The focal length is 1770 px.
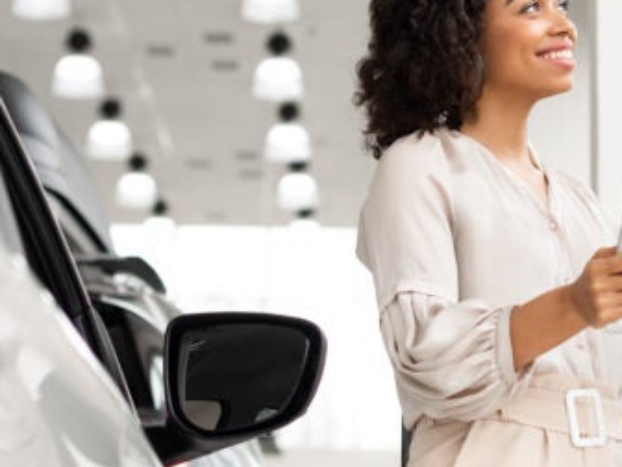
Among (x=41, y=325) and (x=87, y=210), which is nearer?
(x=41, y=325)

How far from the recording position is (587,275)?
212 centimetres

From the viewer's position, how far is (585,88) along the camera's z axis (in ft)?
22.0

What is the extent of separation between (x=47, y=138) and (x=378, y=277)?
116 cm

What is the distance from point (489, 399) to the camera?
2292mm

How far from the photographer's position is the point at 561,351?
94.1 inches

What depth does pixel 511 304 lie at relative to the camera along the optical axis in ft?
7.75

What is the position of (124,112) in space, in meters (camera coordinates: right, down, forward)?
(-1.79, -1.17, 17.11)

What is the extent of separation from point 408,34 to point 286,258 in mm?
20781

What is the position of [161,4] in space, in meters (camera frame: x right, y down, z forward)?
(-1.15, -1.77, 13.74)

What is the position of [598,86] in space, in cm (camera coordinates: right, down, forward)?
(76, -39, 466)

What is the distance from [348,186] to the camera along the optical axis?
20.6 m

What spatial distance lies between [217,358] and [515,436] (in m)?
0.82

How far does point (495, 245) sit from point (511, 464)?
0.98 ft

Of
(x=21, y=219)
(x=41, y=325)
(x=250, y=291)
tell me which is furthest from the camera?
(x=250, y=291)

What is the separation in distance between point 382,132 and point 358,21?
11.7 metres

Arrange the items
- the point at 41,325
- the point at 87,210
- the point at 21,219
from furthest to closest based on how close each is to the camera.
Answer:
the point at 87,210 → the point at 21,219 → the point at 41,325

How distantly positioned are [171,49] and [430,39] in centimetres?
1254

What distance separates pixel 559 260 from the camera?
8.04 ft

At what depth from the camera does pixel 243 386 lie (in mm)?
1601

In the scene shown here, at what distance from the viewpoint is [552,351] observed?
2.38 m

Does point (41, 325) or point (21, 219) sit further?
point (21, 219)
